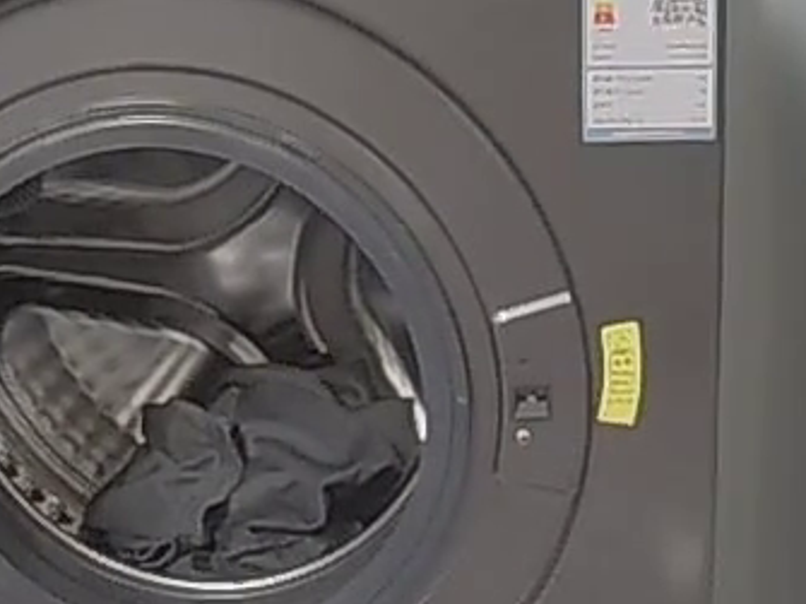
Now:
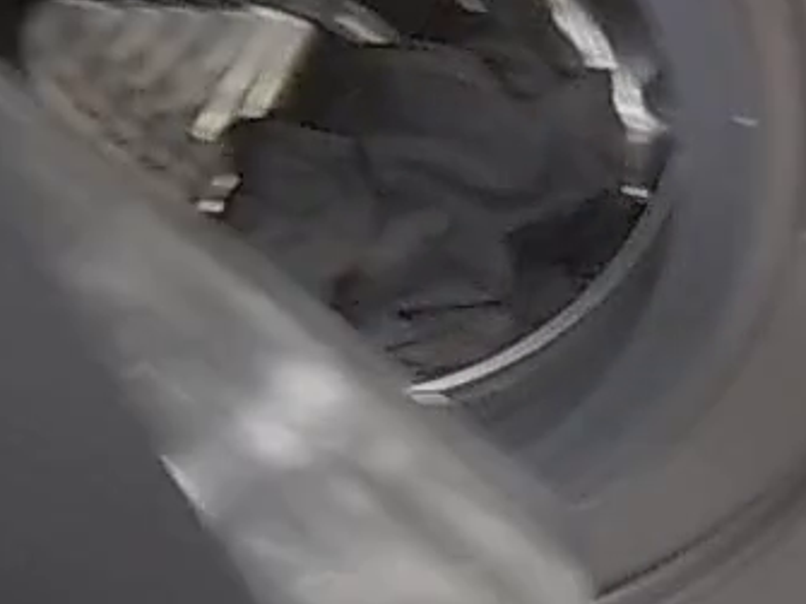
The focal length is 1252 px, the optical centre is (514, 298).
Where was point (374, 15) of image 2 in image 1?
[254, 345]
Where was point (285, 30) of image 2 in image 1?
[190, 347]
